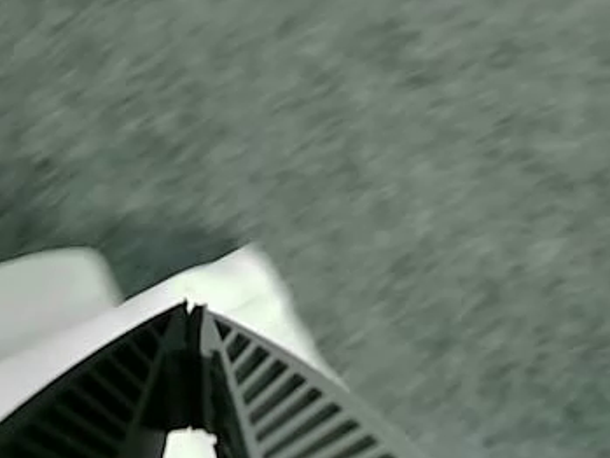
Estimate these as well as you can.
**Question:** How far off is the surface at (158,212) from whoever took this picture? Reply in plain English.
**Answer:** The surface at (158,212) sits about 17.4 cm away.

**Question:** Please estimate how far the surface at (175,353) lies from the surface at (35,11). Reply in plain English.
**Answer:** It comes to 9.9 cm.

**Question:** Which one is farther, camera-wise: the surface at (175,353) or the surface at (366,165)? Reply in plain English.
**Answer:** Probably the surface at (366,165).

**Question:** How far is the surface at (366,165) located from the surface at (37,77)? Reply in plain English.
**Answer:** It comes to 7.9 cm.

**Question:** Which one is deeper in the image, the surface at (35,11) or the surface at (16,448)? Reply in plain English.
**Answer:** The surface at (35,11).

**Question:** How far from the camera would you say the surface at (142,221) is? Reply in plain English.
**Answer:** It's roughly 17.3 cm from the lens.

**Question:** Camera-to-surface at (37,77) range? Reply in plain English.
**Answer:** I'd estimate 17.5 cm.

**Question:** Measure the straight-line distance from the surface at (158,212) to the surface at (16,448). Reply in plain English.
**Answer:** Roughly 8.7 cm.

